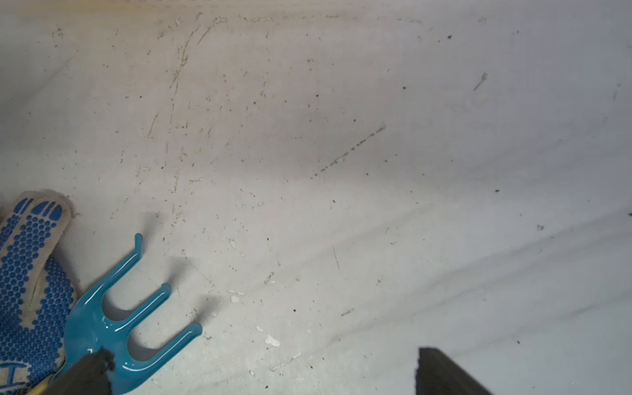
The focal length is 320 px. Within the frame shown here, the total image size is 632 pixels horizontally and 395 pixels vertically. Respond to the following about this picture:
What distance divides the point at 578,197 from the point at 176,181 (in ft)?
0.839

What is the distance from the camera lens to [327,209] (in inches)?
8.71

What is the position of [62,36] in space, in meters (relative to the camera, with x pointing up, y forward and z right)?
(0.116, 0.213, -0.195)

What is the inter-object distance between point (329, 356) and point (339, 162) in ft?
0.396

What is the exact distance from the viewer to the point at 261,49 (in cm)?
21.8

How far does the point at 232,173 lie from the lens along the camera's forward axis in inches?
8.62

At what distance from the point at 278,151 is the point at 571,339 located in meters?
0.207

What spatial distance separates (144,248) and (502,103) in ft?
0.842

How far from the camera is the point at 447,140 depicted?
8.79 inches

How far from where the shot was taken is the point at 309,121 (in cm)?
22.0

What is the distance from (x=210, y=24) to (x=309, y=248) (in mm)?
163

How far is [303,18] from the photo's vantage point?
21.7 centimetres

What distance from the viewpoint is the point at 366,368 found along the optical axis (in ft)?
0.732

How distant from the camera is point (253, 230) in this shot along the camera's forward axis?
0.220m

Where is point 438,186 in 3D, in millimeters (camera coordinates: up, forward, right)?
(7, 223, 76)

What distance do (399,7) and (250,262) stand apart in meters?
0.187

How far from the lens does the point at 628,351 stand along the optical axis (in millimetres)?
228

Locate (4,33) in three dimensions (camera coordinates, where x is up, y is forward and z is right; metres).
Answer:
(0.122, 0.211, -0.248)
